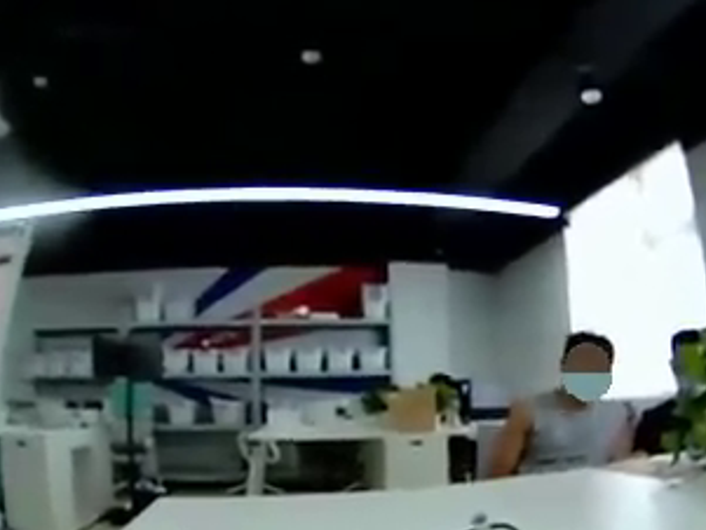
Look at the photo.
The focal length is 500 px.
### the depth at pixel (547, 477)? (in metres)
1.052 m

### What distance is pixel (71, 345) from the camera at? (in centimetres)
473.5 cm

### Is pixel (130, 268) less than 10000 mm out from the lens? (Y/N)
Y

